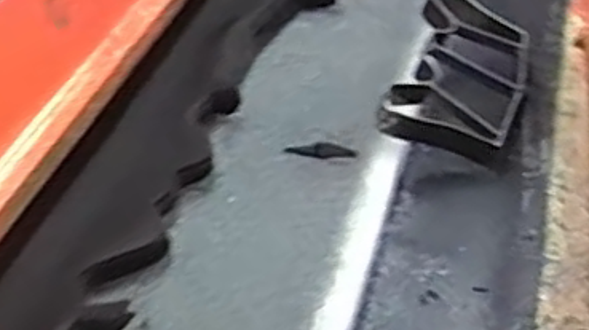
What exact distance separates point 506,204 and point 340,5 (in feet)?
1.210

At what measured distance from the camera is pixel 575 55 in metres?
1.079

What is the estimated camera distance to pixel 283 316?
74.0 cm

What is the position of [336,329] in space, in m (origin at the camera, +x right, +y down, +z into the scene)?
(0.033, 0.129, 0.736)

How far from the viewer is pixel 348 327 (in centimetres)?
74.7

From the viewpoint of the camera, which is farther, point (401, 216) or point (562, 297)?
point (401, 216)

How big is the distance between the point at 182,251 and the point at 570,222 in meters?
0.351

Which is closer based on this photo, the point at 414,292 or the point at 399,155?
the point at 414,292

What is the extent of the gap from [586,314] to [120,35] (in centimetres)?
49.7

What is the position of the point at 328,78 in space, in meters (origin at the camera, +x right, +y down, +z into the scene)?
(0.036, -0.092, 0.987)

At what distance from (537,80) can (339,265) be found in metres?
0.374

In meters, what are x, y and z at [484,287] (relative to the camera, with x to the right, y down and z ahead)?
(0.162, 0.105, 0.789)

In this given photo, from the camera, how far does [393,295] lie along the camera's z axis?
0.795m

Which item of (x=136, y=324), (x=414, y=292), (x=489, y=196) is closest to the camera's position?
(x=136, y=324)

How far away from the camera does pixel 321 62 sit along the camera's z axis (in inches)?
40.11

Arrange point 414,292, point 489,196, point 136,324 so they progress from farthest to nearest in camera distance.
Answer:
1. point 489,196
2. point 414,292
3. point 136,324

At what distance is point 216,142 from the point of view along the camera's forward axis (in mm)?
918

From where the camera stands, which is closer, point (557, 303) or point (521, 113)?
point (557, 303)

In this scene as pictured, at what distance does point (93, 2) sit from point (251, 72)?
20.8cm

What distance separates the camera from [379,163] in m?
0.880

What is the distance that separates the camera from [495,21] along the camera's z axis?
108.0 centimetres

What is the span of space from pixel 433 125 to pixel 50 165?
0.369 metres

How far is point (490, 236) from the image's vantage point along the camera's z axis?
841 mm
